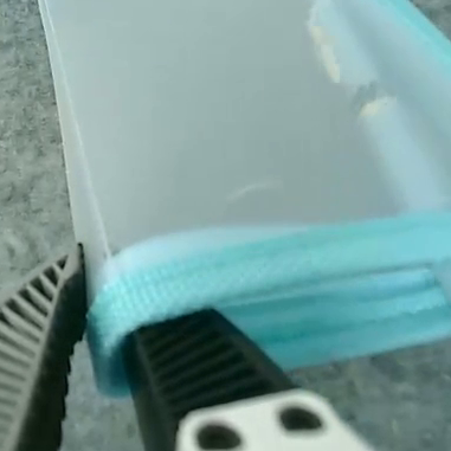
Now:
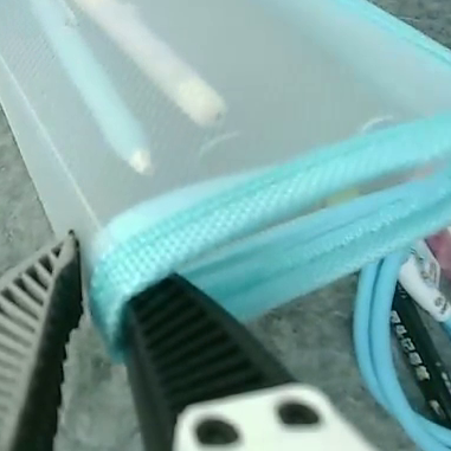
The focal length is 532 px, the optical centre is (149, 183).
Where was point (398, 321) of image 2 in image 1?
moved
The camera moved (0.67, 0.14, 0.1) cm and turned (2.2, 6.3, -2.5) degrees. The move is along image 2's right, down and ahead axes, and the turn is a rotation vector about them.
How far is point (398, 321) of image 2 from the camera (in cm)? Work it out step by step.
In image 1: it moved, so can't triangulate
Estimated depth ~ 18.3 cm
